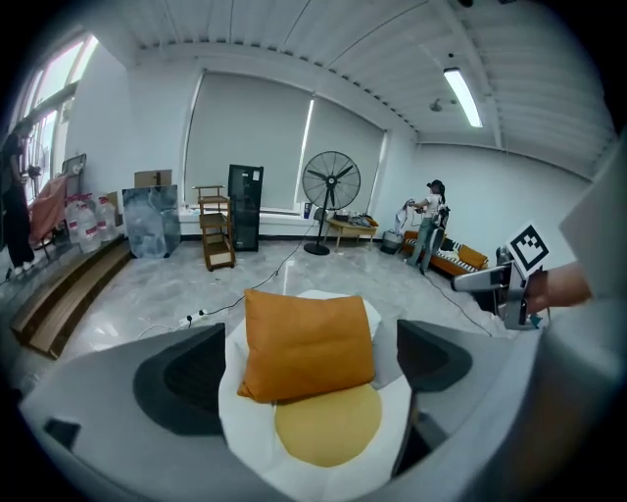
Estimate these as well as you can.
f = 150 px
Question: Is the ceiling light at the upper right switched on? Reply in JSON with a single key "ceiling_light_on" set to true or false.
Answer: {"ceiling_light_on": true}

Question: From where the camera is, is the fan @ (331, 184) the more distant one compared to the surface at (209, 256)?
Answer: Yes

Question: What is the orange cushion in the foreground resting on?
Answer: A white chair with a yellow seat pad

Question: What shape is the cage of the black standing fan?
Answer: The fan's cage is round.

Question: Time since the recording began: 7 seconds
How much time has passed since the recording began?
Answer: 7 seconds

